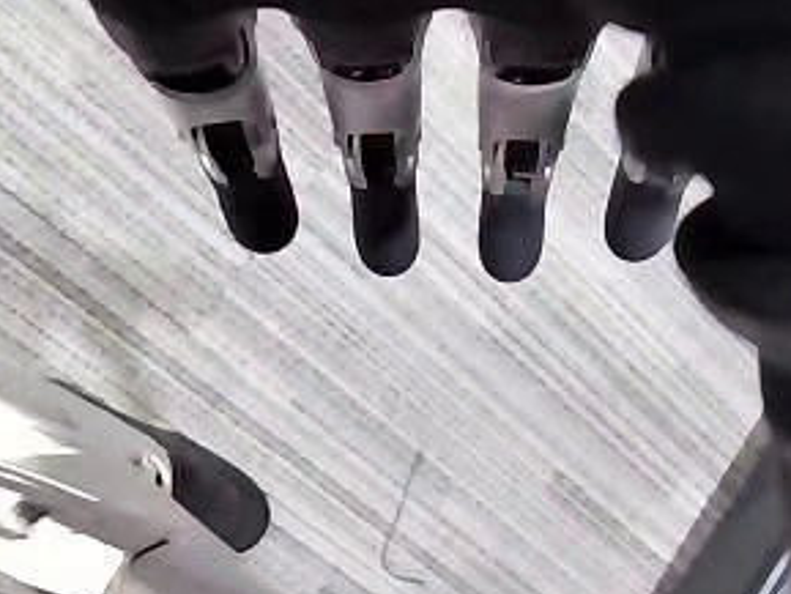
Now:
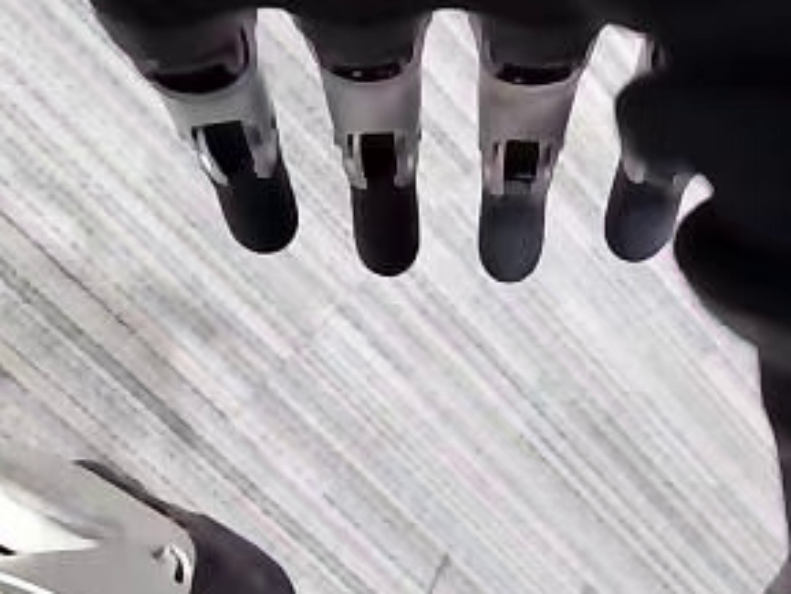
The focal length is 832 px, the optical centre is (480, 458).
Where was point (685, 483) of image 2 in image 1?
[647, 366]
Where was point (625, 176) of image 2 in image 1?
on the gripper
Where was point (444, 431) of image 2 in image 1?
[406, 330]
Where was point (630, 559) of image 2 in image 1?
[598, 444]
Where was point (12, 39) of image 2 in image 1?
out of view
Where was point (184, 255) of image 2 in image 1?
[124, 165]
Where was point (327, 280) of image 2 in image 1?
hidden
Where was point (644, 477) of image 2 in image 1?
[606, 363]
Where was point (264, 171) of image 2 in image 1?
on the gripper
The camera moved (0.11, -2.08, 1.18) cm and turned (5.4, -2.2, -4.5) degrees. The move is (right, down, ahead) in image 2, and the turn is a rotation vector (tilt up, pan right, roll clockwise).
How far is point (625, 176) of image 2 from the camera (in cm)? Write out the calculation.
In image 1: it moves with the camera, so can't triangulate
Depth ≈ 16.9 cm
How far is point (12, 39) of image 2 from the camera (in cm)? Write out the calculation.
In image 1: out of view, so can't triangulate
Depth ≈ 55.3 cm
